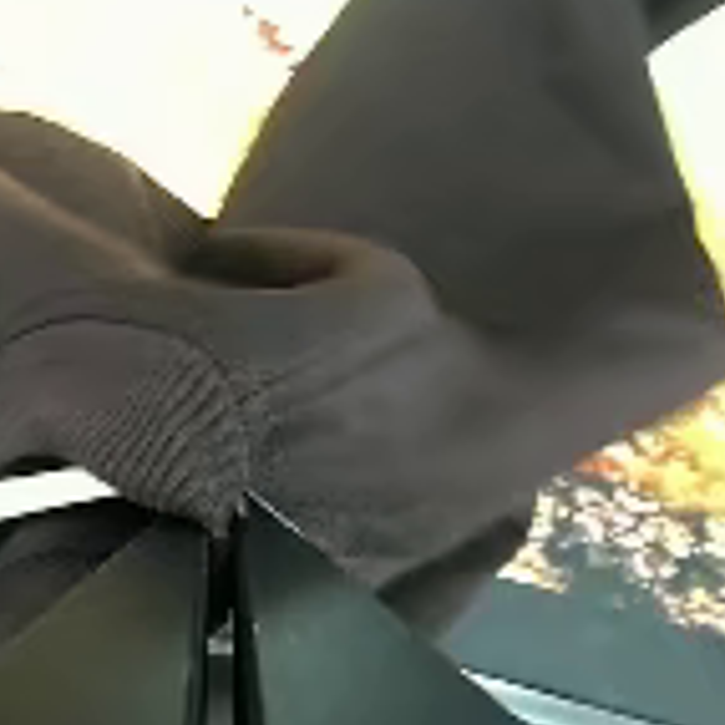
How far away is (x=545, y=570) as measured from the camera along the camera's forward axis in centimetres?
45.9

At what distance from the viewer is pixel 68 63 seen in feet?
1.380

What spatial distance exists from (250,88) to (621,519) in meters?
0.215

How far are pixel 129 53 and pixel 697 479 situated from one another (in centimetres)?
26.7

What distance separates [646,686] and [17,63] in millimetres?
338

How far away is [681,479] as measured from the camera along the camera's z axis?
0.460 m

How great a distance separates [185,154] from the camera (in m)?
0.430

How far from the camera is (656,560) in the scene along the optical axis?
46.2 cm

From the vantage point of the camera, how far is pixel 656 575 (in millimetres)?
462

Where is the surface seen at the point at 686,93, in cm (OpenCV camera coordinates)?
(11.6, -9.7, 44.3)

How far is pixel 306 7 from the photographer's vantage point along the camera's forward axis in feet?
1.410

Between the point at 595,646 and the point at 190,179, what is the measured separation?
0.780 feet

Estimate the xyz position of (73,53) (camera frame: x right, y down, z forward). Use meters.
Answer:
(-0.106, -0.114, 0.420)

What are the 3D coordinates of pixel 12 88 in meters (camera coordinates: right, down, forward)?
(-0.129, -0.102, 0.420)

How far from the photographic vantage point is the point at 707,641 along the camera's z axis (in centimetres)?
46.7

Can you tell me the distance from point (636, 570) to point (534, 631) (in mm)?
45

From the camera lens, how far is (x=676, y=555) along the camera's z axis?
1.518 feet

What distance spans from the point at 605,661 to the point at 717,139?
0.660 ft
